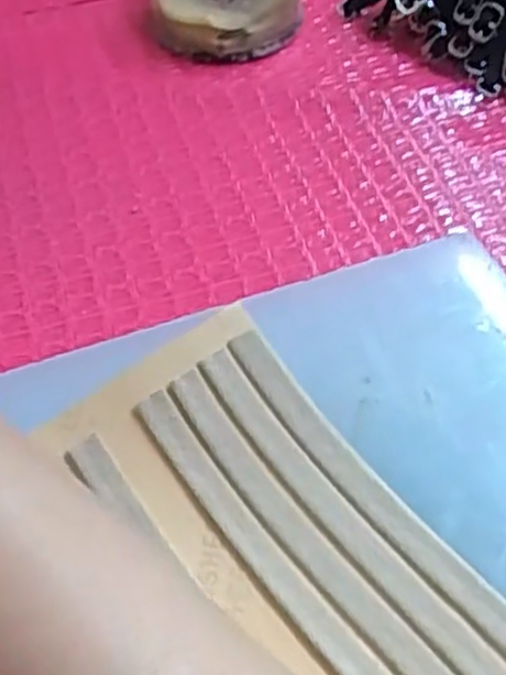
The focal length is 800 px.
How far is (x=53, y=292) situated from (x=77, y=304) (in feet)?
0.043

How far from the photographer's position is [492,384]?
0.282 m

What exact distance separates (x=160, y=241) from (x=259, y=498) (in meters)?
0.180

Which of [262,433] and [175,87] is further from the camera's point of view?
[175,87]

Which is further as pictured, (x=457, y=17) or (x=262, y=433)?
(x=457, y=17)

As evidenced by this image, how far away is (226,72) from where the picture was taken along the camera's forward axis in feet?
1.590

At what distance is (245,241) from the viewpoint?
394 millimetres

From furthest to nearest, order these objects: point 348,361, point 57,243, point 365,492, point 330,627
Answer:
point 57,243, point 348,361, point 365,492, point 330,627

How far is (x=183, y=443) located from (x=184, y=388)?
0.059 ft

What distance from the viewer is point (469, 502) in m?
0.254

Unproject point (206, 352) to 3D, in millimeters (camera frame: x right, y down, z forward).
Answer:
(-15, 5, 261)

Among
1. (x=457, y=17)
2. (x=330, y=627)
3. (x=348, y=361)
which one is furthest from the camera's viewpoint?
(x=457, y=17)

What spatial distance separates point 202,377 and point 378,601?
0.287ft

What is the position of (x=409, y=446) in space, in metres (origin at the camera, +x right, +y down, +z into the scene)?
(0.052, 0.036, 0.267)

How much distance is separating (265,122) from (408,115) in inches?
3.13

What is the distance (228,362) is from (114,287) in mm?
130

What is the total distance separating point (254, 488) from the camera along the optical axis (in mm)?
250

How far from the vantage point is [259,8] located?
0.504 meters

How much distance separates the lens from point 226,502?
9.72 inches

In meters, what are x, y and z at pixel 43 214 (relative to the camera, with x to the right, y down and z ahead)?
(-0.107, -0.063, 0.413)

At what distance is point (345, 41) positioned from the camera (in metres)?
0.509

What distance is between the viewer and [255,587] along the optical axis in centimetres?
23.4

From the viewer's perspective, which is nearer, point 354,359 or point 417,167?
point 354,359
